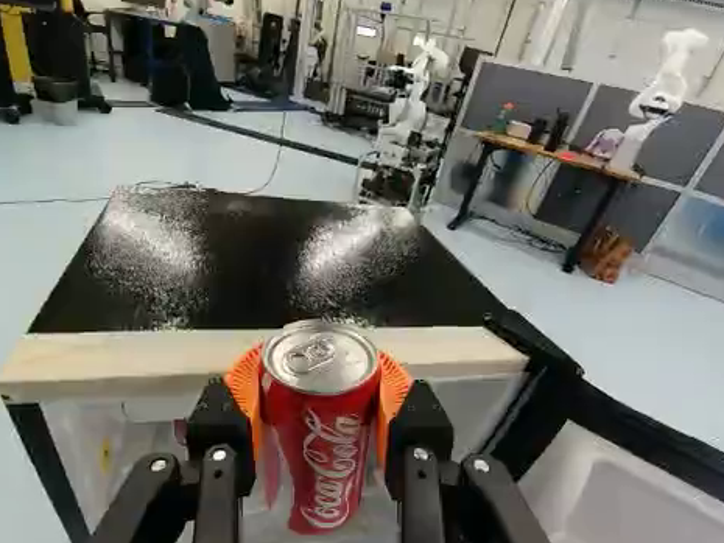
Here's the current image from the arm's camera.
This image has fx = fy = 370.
[INFO] the spot at <603, 111>/the spot at <150, 136> closer to camera: the spot at <603, 111>
[INFO] lens-to-spot at <31, 98> distance: 3.42 m
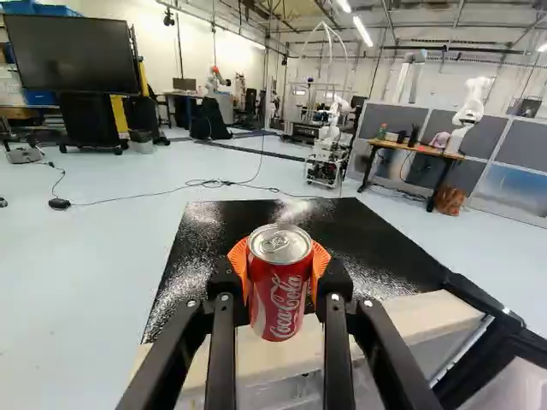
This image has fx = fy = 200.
[INFO] the spot at <79, 350>/the spot at <299, 130> closer to camera: the spot at <79, 350>
[INFO] lens-to-spot at <154, 73> distance: 5.53 m
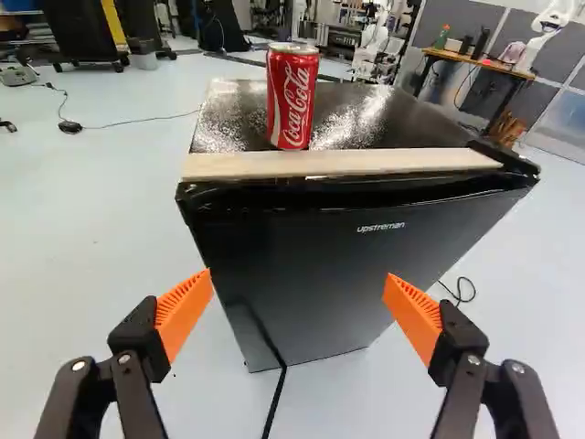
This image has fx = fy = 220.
[INFO] the spot at <394, 42>/the spot at <463, 350> closer to camera: the spot at <463, 350>
[INFO] lens-to-spot at <58, 170> distance: 1.41 m
